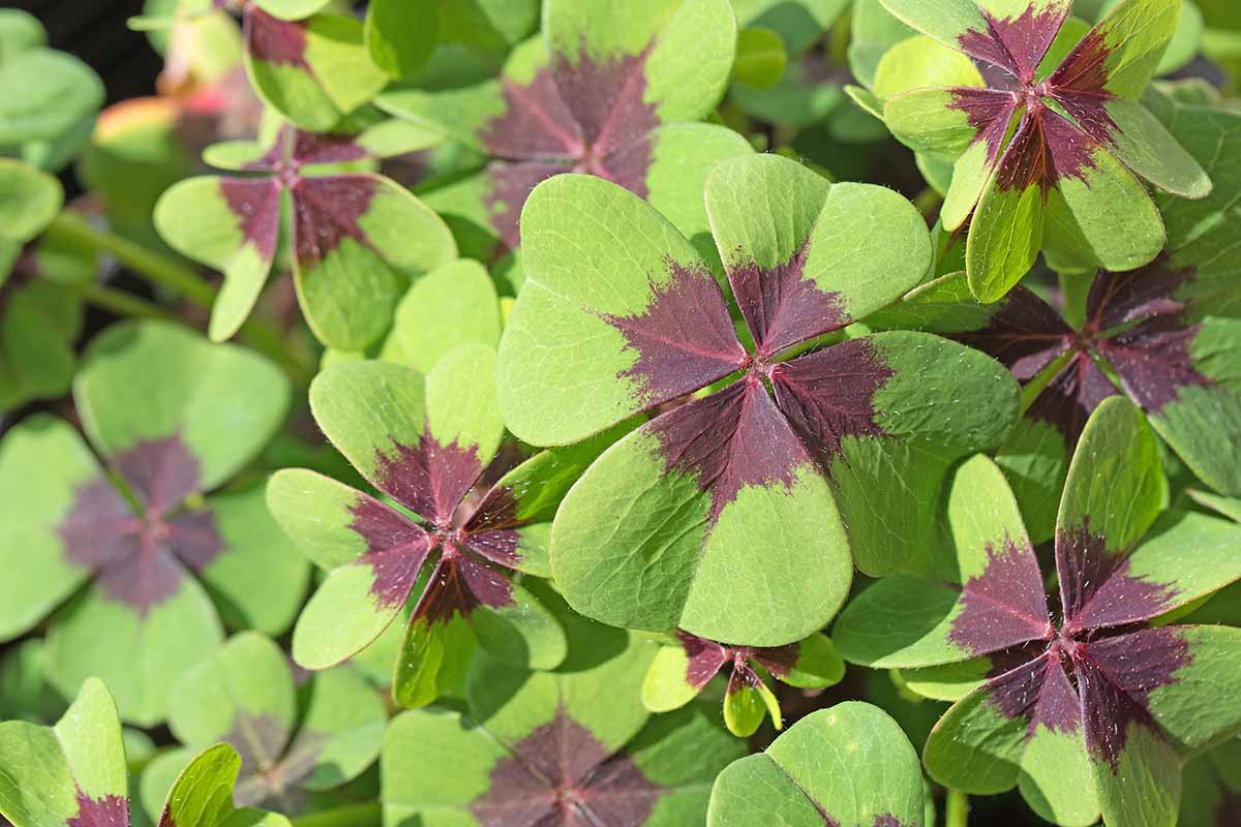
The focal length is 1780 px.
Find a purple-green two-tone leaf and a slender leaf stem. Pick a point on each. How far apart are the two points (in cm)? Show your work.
Purple-green two-tone leaf: at (618, 322), depth ≈ 22.1 cm
Slender leaf stem: at (165, 279), depth ≈ 34.3 cm
Difference in the image plane ≈ 8.9 cm
Depth difference = 34.3 - 22.1 = 12.2 cm
Straight-line distance = √(difference in the image plane² + depth difference²) = √(8.9² + 12.2²) = 15.1 cm
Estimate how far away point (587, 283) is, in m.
0.220
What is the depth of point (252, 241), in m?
0.289
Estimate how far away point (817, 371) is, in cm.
22.0
